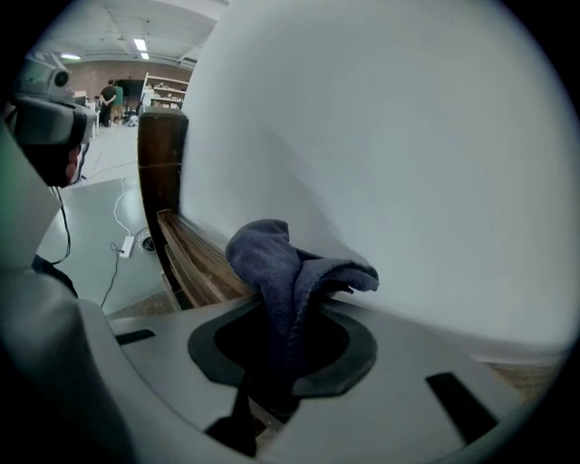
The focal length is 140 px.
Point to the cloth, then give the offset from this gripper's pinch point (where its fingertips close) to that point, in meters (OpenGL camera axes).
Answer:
(273, 257), offset (-0.006, 0.031, 0.004)

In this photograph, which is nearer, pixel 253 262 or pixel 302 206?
pixel 253 262

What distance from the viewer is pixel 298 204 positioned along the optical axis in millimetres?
149

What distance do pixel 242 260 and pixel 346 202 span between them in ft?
0.341

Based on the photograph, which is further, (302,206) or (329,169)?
(302,206)

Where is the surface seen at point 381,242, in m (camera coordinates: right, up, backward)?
(0.080, -0.011, -0.107)

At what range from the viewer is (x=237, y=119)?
0.568ft

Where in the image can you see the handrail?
(196, 254)

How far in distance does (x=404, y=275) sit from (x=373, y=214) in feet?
0.207

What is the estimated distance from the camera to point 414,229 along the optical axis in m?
0.089

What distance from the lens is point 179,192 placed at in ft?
1.419

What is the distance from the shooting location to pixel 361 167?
0.103 metres

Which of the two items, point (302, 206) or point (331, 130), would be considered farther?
point (302, 206)

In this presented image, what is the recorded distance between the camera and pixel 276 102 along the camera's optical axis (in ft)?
0.427

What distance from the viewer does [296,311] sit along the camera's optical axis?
88 millimetres

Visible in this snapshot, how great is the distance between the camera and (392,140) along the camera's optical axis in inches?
3.25

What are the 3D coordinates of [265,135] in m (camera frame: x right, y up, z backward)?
(-0.032, 0.119, -0.153)

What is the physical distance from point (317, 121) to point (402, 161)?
0.282ft

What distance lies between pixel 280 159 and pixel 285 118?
0.049 m
